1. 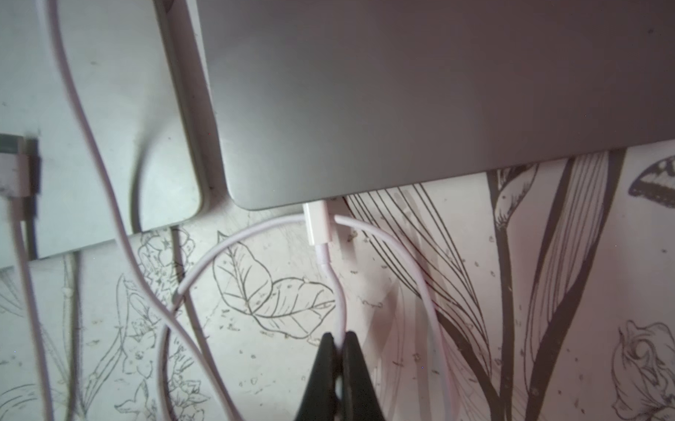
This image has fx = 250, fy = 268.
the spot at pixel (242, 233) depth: 12 cm
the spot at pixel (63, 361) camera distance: 12 cm
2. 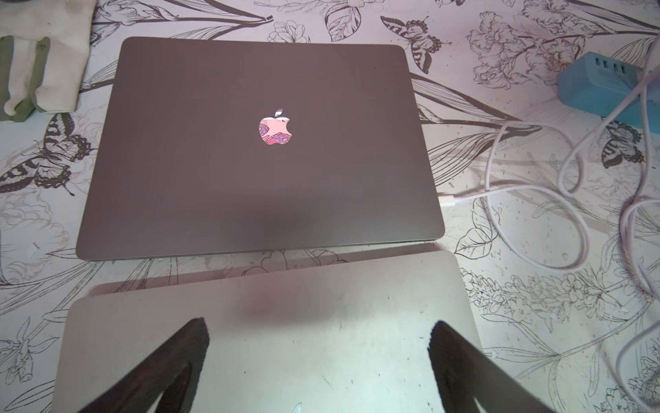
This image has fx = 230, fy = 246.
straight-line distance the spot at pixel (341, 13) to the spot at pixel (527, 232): 32 cm
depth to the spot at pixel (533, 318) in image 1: 12 cm
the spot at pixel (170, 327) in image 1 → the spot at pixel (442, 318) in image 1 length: 13 cm
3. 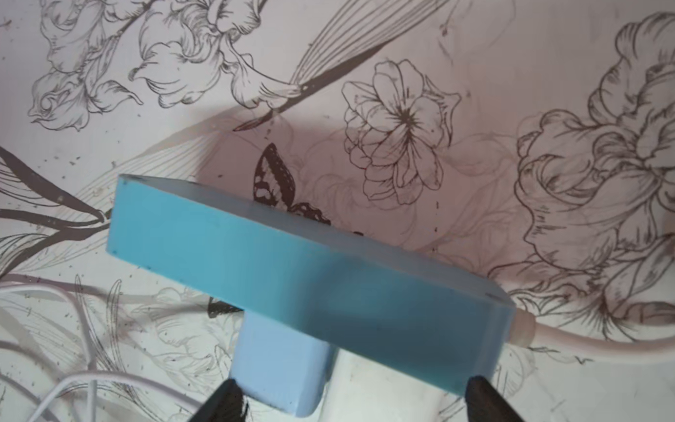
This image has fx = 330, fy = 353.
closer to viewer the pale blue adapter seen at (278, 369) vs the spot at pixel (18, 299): The pale blue adapter seen at (278, 369)
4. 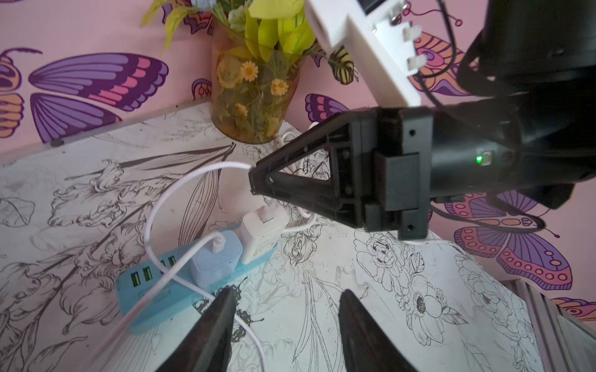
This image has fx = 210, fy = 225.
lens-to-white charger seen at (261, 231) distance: 20 cm
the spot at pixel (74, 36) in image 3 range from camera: 21 cm
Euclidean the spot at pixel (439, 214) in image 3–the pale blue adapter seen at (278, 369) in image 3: 10 cm
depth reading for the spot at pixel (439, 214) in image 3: 15 cm
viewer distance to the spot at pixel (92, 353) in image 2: 16 cm
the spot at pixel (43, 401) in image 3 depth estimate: 19 cm
